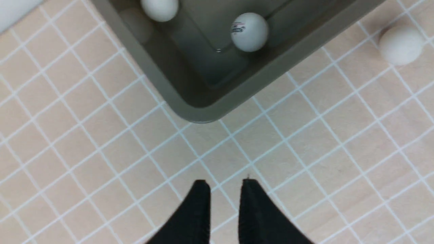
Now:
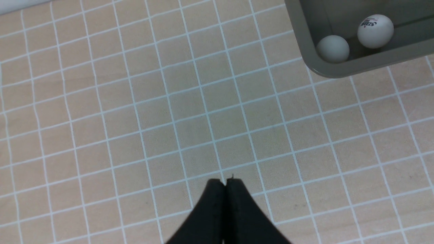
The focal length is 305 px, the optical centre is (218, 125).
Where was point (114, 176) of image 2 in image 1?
out of view
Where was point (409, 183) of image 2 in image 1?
[339, 177]
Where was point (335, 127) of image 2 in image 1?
[250, 146]
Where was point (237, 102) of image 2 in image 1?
[144, 155]
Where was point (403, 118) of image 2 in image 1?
[313, 111]
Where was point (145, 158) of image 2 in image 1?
out of view
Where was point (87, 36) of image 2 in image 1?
out of view
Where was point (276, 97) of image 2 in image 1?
[180, 135]
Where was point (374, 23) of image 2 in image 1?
[242, 28]
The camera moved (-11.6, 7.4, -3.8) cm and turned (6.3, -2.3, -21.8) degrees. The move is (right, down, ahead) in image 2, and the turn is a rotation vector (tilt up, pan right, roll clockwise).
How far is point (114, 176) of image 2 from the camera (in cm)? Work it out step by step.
Match in image 1: out of view, so can't triangulate
Depth by eye ≈ 41.5 cm
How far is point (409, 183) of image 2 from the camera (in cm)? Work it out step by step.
Match in image 1: (339, 177)
Lens distortion: small
Without the rotation = (339, 177) rotated by (-6.3, 2.3, 21.8) degrees = (321, 259)
Shift in x = 321 - 409 = -88 px
Pixels from centre = 321 - 218 = 103 px
Depth = (focal length × move right - pixels from centre × move ahead) / shift = (305 × (-11.6) - 103 × (-3.8)) / (-88) = (-3538 - (-391.4)) / (-88) = -3146.6 / (-88) = 35.8 cm
